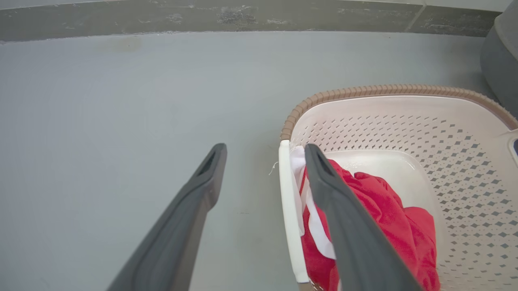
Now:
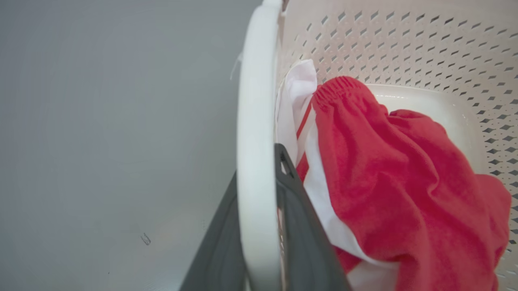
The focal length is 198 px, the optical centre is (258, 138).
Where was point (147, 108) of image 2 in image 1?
[139, 215]
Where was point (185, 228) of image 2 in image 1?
out of view
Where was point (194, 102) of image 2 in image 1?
hidden
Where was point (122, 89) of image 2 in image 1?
[108, 193]
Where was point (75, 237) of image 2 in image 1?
out of view
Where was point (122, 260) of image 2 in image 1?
out of view
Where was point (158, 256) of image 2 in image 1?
out of view
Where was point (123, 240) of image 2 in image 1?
out of view
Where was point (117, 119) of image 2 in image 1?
[104, 235]
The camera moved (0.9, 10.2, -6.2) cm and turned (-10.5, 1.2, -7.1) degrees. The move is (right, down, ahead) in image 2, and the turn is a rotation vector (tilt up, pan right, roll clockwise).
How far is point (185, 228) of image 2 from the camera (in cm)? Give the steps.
Same point in image 1: out of view, so can't triangulate
Estimated depth ≈ 33.5 cm
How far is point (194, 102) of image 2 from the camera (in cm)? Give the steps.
Same point in image 1: hidden, so can't triangulate
Estimated depth ≈ 40.4 cm
